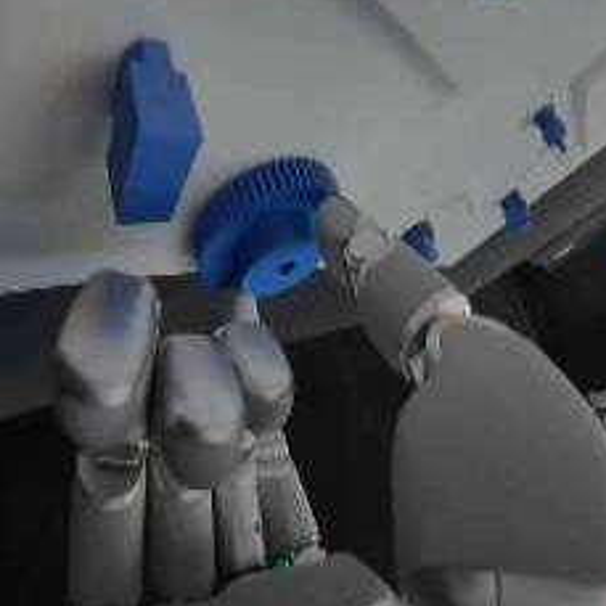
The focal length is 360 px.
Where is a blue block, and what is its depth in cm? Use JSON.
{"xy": [157, 136], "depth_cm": 5.1}
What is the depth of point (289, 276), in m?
0.139
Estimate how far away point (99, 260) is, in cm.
10.9
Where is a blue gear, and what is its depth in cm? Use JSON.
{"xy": [258, 234], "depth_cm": 11.5}
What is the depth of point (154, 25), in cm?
5.6
